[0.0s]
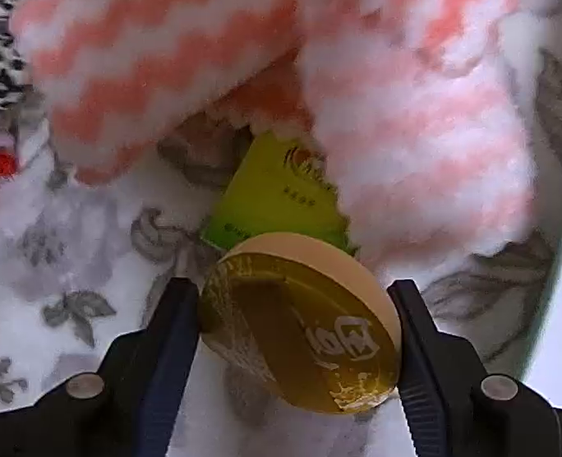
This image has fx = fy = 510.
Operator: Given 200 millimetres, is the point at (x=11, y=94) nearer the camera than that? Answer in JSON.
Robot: {"estimate": true}
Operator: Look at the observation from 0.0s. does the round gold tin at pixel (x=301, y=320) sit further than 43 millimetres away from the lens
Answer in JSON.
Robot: {"estimate": true}
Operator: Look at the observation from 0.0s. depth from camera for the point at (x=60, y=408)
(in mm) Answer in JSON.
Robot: {"estimate_mm": 72}
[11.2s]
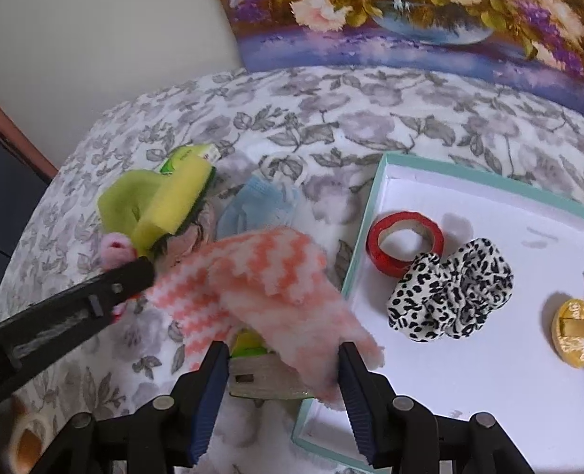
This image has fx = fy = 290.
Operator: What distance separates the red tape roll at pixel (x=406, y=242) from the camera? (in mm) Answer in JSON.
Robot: {"estimate_mm": 218}
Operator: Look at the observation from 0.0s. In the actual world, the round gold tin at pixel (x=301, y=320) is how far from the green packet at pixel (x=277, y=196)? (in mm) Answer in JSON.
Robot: {"estimate_mm": 60}
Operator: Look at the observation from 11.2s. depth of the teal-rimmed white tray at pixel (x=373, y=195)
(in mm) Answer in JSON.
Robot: {"estimate_mm": 220}
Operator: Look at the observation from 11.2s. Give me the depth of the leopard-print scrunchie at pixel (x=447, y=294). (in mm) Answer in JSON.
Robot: {"estimate_mm": 161}
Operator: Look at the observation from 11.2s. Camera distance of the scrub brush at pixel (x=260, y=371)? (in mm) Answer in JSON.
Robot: {"estimate_mm": 114}
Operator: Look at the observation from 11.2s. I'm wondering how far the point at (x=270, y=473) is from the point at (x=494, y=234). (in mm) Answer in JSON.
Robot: {"estimate_mm": 257}
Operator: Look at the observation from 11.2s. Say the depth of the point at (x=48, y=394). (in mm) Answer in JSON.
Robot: {"estimate_mm": 234}
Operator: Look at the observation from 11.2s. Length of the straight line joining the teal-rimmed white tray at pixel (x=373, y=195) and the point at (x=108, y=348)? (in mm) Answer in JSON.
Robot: {"estimate_mm": 298}
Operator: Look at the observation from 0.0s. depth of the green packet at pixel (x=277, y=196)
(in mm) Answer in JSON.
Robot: {"estimate_mm": 153}
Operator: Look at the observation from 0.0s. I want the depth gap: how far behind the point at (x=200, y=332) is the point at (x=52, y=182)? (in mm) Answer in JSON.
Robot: {"estimate_mm": 91}
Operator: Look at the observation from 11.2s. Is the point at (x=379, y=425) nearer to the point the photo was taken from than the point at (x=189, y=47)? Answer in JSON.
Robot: {"estimate": true}
